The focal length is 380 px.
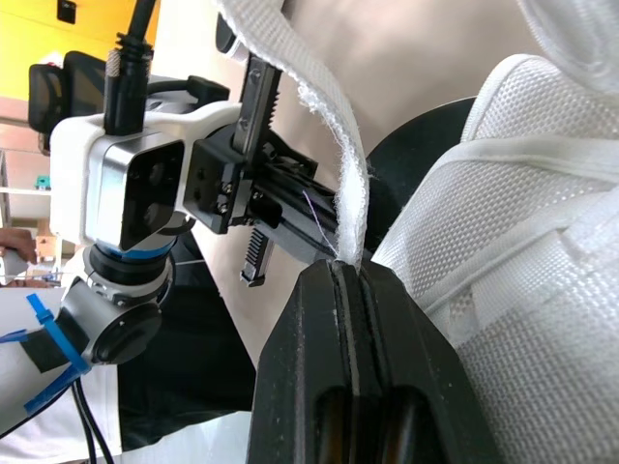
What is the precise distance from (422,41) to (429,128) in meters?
0.066

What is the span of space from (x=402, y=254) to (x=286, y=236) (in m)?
0.066

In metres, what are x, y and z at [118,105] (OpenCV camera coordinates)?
(-0.066, -0.045, 0.130)

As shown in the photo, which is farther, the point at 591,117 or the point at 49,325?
the point at 49,325

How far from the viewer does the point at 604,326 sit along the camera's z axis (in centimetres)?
6.1

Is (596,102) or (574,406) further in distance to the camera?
(596,102)

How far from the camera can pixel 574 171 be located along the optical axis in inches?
3.25

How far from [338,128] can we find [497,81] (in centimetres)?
5.1

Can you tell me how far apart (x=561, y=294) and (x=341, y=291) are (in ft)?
0.130

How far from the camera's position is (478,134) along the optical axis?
108 millimetres

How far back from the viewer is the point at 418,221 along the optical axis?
0.107 m

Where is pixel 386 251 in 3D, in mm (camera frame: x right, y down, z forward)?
(23, 5, 115)

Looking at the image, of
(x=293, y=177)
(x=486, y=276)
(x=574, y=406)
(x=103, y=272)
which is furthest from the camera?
(x=103, y=272)

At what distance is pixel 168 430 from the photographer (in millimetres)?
789

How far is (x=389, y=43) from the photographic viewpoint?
0.196m

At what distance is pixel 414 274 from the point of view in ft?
0.334

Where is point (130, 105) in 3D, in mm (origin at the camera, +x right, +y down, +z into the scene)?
(-63, -45, 132)

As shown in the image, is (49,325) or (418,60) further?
(49,325)

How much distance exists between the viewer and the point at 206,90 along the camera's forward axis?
19.9 cm

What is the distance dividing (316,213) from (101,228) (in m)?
0.079

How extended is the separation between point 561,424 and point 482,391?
0.51 inches

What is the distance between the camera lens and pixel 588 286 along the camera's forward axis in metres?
0.065

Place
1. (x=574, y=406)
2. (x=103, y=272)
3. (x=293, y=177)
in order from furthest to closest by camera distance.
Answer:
(x=103, y=272) → (x=293, y=177) → (x=574, y=406)
